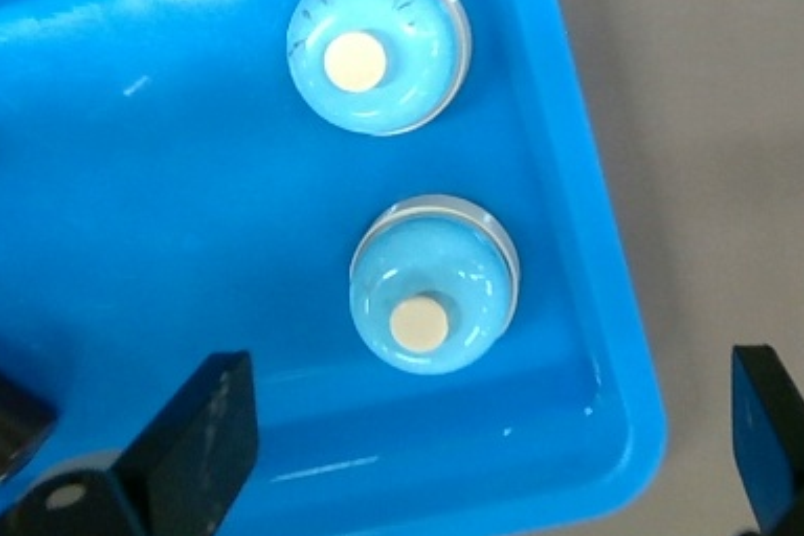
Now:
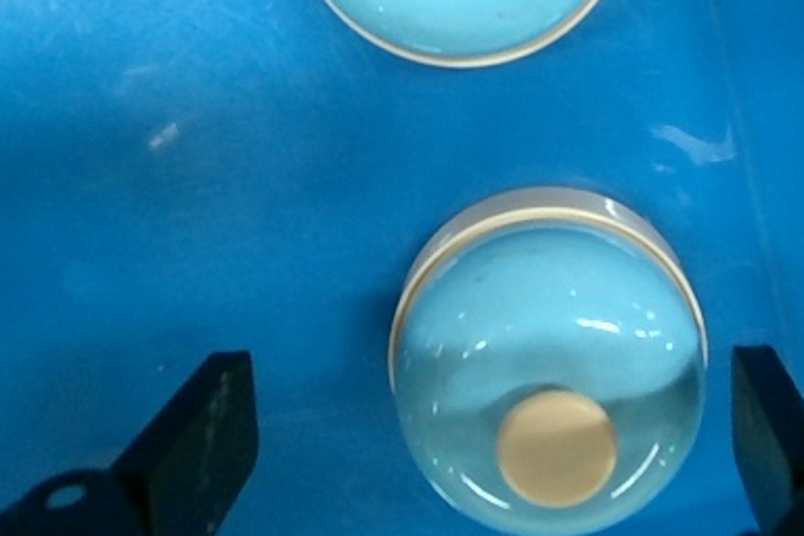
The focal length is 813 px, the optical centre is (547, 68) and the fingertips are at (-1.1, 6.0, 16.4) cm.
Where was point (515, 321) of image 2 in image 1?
[402, 263]
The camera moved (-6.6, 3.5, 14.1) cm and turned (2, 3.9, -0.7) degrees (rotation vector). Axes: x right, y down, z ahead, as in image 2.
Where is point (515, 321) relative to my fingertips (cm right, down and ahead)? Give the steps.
In image 1: (402, 263)
Lens distortion: small
Corrected for the turn = (402, 263) rotated by (-2, -3.9, 0.7) degrees = (340, 294)
Disparity in x = 340 − 515 = -175 px
Pixels from centre = 340 − 547 = -207 px
Depth = (focal length × move right − pixels from centre × move ahead) ÷ disparity = (813 × (-6.6) − (-207) × 14.1) ÷ (-175) = (-5365.8 − (-2918.7)) ÷ (-175) = -2447.1 ÷ (-175) = 14.0 cm
Right of the camera = (x − centre x) × depth ÷ focal length = (515 − 547) × 14.0 ÷ 813 = -0.6 cm
Down from the camera = (y − centre y) × depth ÷ focal length = (321 − 68) × 14.0 ÷ 813 = 4.4 cm
From the fingertips = (right, down, depth) − fingertips = (-0.6, 4.4, 14.0) − (-1.1, 6.0, 16.4) = (0.5, -1.6, -2.4) cm
Between the fingers? no
